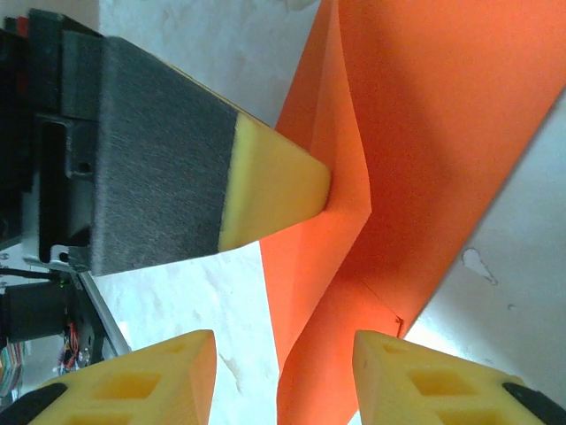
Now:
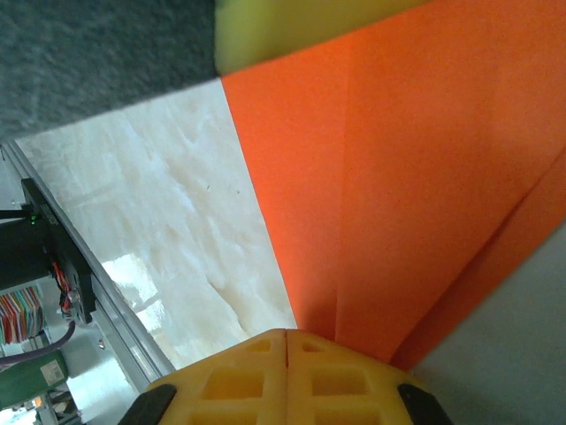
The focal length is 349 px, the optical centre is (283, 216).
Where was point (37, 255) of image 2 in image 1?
[58, 314]
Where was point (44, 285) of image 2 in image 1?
[38, 344]
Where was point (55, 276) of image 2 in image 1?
[68, 335]
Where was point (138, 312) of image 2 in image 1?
hidden
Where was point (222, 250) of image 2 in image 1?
[233, 333]
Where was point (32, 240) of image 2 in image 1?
[57, 301]
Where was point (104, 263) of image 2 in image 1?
[124, 329]
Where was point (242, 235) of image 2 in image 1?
[249, 326]
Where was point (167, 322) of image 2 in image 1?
hidden
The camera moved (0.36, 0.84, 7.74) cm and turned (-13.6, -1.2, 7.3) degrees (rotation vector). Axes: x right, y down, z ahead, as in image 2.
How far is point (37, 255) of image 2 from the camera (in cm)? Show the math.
Match in image 1: (58, 314)
Lens distortion: small
With the camera's turn undone = (58, 314) rotated by (13.6, 1.2, -7.3) degrees = (86, 254)
Parallax in x = 86 - 37 = 49 px
Pixels from centre = 86 - 283 = -197 px
Depth = (focal length · move right - pixels from centre · move ahead) / parallax = (349 · 0.36 - (-197) · 7.74) / 49 = (125.64 - (-1524.78)) / 49 = 1650.42 / 49 = 33.7 cm
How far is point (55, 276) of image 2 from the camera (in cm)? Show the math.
Match in image 1: (68, 335)
Lens distortion: small
With the camera's turn undone = (68, 335) rotated by (13.6, 1.2, -7.3) degrees = (100, 271)
Parallax in x = 100 - 55 = 45 px
Pixels from centre = 100 - 283 = -183 px
Depth = (focal length · move right - pixels from centre · move ahead) / parallax = (349 · 0.36 - (-183) · 7.74) / 45 = (125.64 - (-1416.42)) / 45 = 1542.06 / 45 = 34.3 cm
